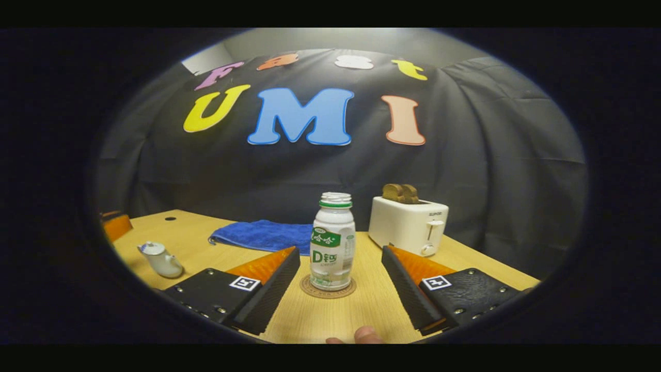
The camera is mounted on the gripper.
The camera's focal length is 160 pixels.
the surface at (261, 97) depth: 41.8 centimeters
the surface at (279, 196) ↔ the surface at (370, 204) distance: 30.9 centimeters
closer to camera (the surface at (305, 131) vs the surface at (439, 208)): The surface at (439, 208)
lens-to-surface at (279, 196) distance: 50.6 centimeters
